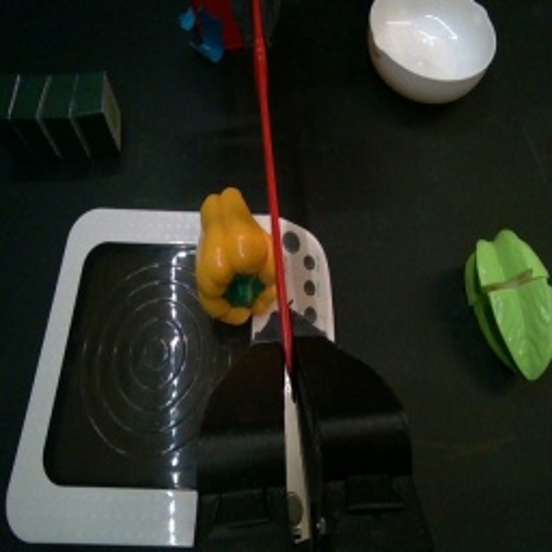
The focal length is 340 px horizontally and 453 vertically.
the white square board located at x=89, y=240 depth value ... 0.236 metres
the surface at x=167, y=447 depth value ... 0.206 metres
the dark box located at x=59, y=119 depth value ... 0.270 metres
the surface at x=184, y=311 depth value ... 0.233 metres
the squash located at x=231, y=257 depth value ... 0.191 metres
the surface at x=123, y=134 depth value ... 0.310 metres
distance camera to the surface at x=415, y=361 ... 0.250 metres
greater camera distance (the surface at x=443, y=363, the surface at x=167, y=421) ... The surface at x=443, y=363
